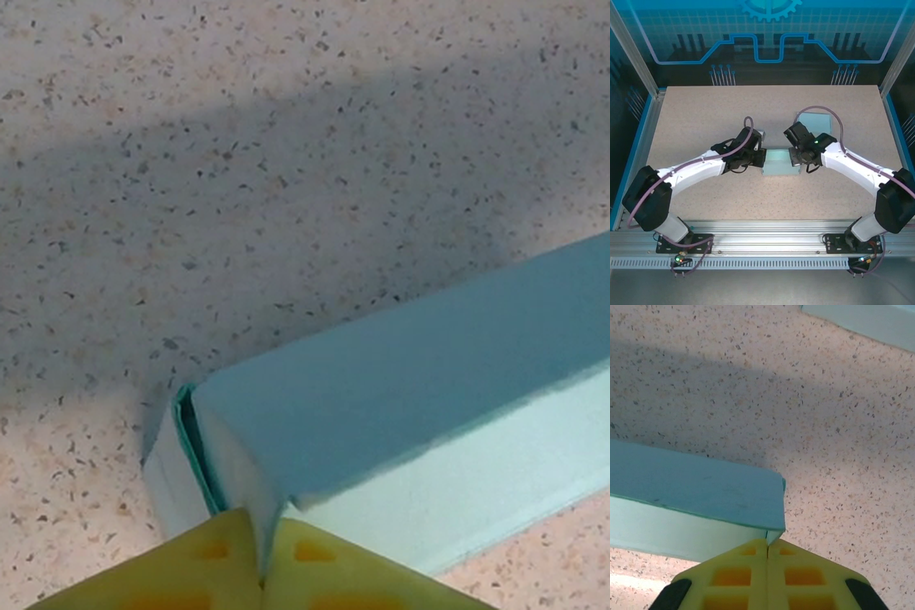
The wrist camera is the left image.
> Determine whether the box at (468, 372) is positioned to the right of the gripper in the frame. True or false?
true
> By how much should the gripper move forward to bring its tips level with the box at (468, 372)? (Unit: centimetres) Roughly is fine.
around 2 centimetres
